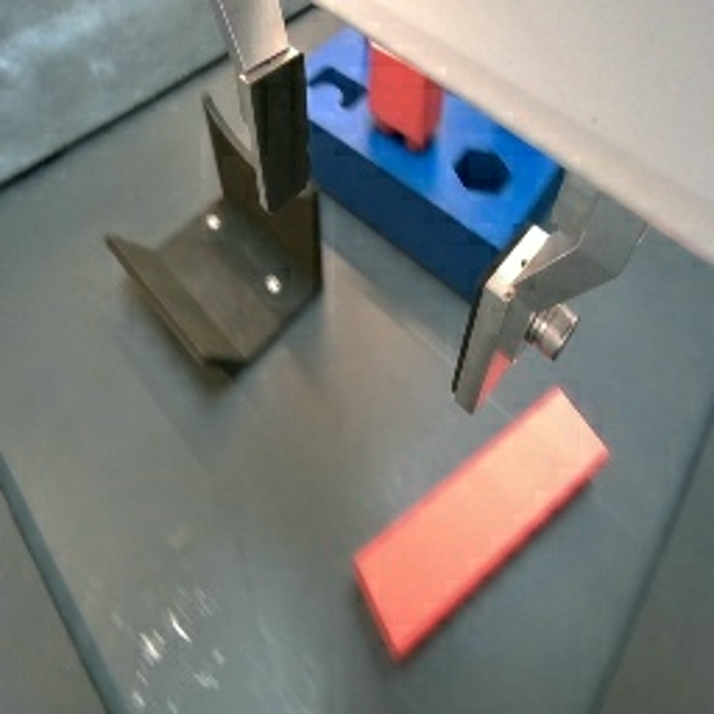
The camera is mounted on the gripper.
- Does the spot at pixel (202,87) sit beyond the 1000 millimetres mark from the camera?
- no
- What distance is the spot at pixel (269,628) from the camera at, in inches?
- 9.2 inches
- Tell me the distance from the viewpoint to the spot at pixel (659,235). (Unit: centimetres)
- 36.5 centimetres
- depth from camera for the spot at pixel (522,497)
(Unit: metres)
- 0.238 metres
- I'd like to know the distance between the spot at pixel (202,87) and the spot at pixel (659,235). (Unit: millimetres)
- 455 millimetres
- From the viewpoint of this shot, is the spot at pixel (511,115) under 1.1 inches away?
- no
